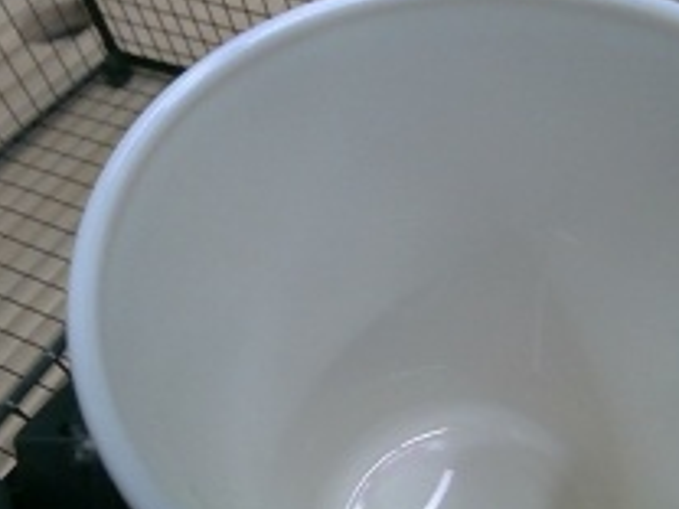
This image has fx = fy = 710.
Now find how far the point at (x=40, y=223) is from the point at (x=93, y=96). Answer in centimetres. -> ~9.3 centimetres
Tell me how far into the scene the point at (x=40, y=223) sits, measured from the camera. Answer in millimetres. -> ~339 millimetres
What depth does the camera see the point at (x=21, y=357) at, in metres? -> ~0.286 metres
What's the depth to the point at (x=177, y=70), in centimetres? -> ~39.1 centimetres
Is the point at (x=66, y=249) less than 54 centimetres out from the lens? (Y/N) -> Y
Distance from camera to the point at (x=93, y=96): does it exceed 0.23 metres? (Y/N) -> Y
